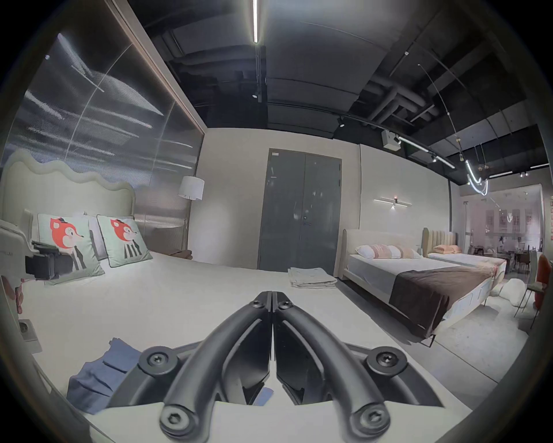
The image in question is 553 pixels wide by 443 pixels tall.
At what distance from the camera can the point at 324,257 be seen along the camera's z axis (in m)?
2.905

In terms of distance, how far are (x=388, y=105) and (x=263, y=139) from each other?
2772 mm

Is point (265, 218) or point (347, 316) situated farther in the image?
point (265, 218)

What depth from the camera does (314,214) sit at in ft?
9.570

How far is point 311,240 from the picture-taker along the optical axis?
2.903m

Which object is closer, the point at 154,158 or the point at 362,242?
the point at 154,158

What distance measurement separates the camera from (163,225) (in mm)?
2013

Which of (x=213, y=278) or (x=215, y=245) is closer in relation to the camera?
(x=213, y=278)

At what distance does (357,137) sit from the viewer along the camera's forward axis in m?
3.025

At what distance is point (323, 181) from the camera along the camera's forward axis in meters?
2.942

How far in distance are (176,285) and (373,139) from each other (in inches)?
167.66

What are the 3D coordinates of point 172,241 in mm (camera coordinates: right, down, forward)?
(-1655, 312, 2259)

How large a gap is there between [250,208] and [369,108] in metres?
3.374

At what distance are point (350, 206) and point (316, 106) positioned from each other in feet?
6.223

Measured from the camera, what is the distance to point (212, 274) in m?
1.026

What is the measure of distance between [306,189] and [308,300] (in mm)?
2400

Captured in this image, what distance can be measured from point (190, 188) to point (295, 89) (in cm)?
203.4

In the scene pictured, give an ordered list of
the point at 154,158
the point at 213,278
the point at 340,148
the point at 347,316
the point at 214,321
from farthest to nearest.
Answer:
1. the point at 340,148
2. the point at 154,158
3. the point at 213,278
4. the point at 347,316
5. the point at 214,321

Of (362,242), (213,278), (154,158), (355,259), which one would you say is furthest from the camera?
(362,242)

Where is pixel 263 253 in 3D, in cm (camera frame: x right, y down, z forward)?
(-22.3, 55.1, 285.6)

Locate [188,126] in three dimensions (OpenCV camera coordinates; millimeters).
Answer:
(-1524, -1650, 2254)

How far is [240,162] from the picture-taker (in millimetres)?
2892

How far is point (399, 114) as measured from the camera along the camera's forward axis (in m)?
2.641
